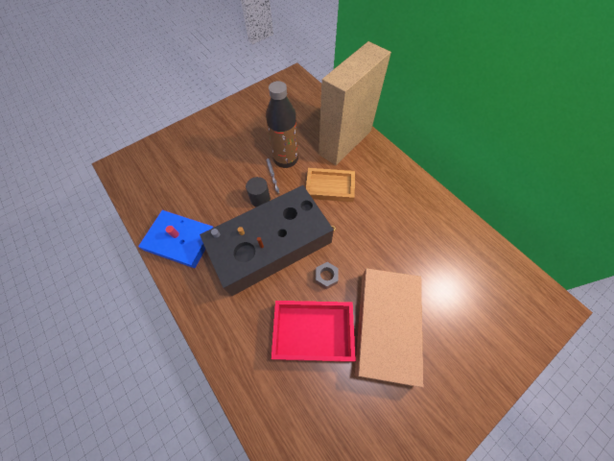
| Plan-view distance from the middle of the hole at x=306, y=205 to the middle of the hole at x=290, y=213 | 3.4 centimetres |
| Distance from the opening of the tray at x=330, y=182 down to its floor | 0.9 centimetres |
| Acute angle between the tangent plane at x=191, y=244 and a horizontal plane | 0 deg |
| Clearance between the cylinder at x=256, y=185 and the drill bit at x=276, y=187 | 1.6 centimetres |
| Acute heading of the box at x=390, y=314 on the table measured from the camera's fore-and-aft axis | 10 deg |
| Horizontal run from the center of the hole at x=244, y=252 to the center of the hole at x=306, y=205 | 13.7 centimetres |
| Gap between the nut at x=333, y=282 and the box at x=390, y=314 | 4.3 centimetres |
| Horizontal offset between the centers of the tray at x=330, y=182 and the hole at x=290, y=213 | 12.4 centimetres |
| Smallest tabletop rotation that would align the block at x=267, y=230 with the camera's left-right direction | 30 deg |
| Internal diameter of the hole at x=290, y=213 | 2.6 centimetres |
